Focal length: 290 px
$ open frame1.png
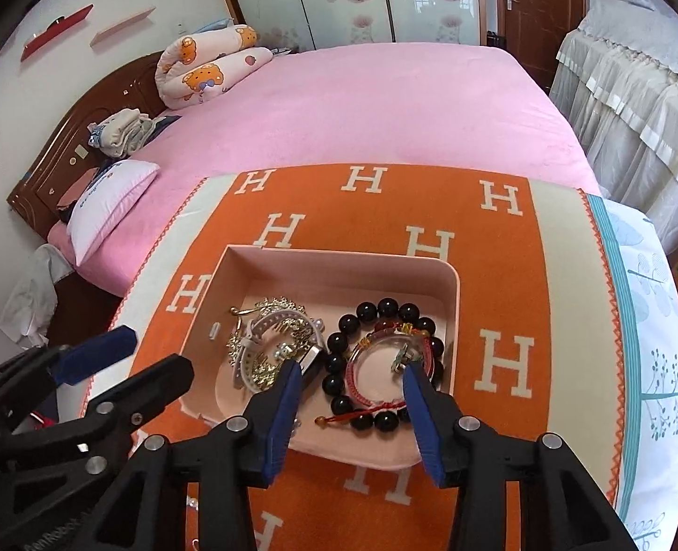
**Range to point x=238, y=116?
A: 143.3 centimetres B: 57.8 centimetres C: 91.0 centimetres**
C: 91.0 centimetres

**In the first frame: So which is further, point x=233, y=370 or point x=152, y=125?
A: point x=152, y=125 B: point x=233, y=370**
A: point x=152, y=125

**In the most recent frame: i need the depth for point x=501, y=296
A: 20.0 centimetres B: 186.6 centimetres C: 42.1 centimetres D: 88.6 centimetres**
A: 20.0 centimetres

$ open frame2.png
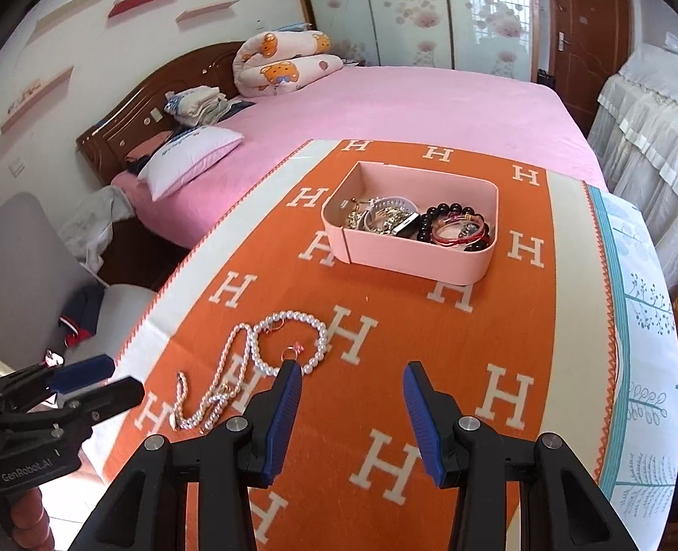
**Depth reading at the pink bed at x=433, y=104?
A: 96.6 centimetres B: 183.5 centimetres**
A: 96.6 centimetres

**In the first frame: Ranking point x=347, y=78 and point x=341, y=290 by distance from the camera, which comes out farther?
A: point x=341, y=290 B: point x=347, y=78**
B: point x=347, y=78

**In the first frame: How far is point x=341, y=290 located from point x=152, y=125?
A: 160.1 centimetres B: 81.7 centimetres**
A: 160.1 centimetres

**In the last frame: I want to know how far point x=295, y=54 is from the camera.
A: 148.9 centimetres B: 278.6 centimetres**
A: 148.9 centimetres

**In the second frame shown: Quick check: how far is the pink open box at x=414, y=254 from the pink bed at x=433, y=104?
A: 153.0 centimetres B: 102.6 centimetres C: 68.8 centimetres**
B: 102.6 centimetres

